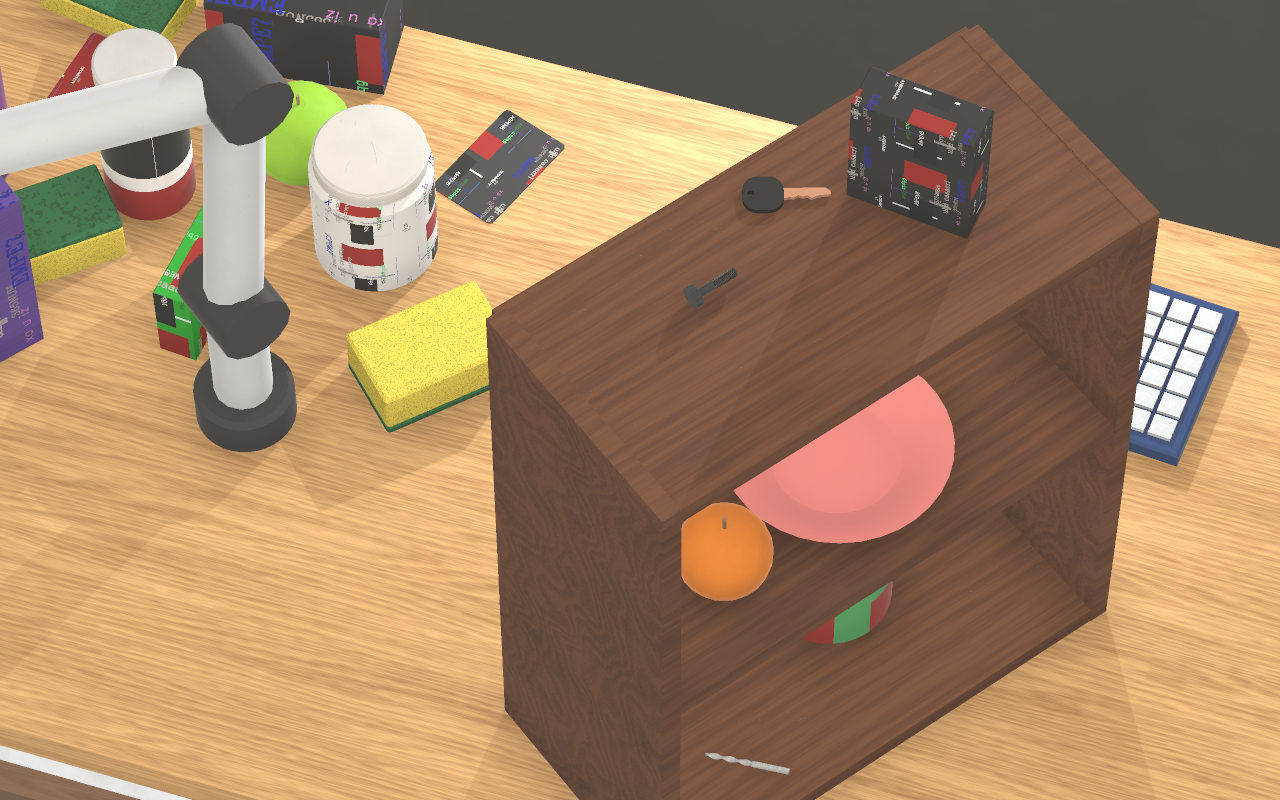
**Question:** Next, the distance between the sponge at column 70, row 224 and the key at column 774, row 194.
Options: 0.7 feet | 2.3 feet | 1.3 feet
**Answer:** 2.3 feet

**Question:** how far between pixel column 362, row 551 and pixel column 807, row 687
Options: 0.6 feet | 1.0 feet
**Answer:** 1.0 feet

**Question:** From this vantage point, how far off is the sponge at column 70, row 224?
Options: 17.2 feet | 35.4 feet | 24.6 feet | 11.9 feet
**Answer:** 11.9 feet

